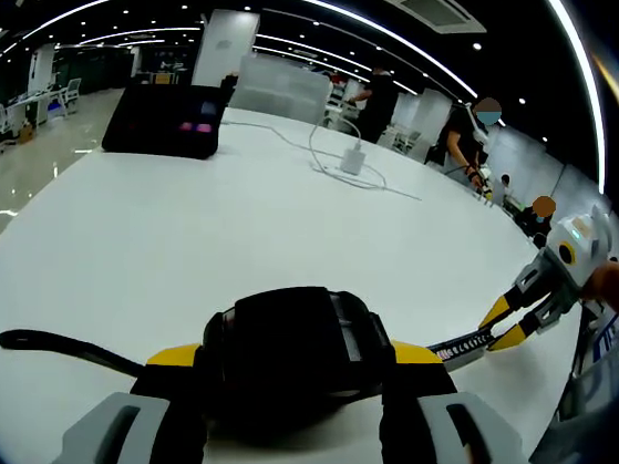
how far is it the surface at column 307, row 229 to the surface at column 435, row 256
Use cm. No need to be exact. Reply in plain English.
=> Best guess: 22 cm.
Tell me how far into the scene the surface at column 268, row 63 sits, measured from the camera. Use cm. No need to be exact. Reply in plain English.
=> 93 cm from the camera.
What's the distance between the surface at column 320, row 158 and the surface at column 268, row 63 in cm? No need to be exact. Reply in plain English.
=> It's about 79 cm.
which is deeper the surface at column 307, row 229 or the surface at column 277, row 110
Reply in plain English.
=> I think the surface at column 277, row 110.
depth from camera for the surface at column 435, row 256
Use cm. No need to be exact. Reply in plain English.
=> The depth is 35 cm.
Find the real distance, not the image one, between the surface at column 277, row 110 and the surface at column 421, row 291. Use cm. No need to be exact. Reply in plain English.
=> Roughly 108 cm in a straight line.
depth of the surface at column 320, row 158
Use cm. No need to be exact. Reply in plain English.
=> Close to 56 cm.
